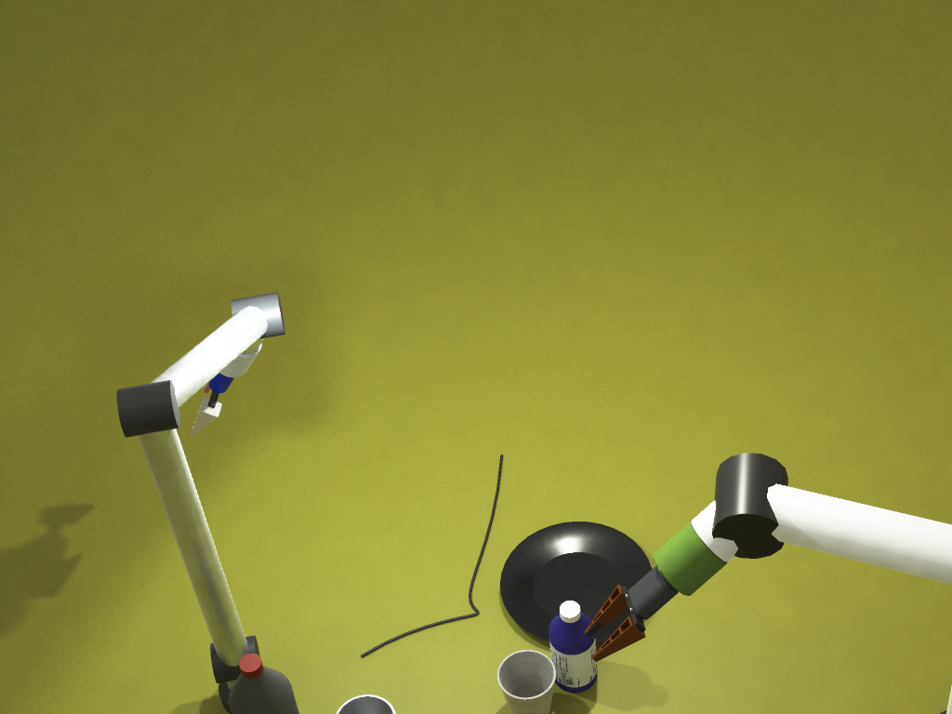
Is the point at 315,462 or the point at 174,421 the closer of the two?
the point at 174,421

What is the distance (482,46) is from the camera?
3.833 meters

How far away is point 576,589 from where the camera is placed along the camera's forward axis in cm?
282.2

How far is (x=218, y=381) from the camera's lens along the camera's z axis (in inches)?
103.67

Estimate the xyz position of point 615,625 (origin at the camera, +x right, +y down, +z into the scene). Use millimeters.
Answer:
(214, 409, 2758)

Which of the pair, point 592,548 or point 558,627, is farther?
point 592,548

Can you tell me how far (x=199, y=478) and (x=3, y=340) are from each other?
543mm

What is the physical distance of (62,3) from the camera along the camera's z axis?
4.083 metres

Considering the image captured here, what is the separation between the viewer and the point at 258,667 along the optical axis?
2.401 meters

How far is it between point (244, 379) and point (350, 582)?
50.6 cm

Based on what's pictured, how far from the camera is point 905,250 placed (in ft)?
10.796

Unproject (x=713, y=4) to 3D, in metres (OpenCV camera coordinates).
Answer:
(0.508, -0.755, 3.865)

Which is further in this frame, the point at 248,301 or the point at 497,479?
the point at 497,479

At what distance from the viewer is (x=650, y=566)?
111.16 inches

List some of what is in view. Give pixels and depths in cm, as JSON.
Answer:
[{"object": "bottle", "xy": [573, 649], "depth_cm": 261.5}, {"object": "cup", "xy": [527, 681], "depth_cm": 269.1}]

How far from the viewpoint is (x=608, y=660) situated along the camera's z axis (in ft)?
8.960

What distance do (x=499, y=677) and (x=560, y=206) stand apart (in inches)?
44.32

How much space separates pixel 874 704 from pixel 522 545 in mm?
598
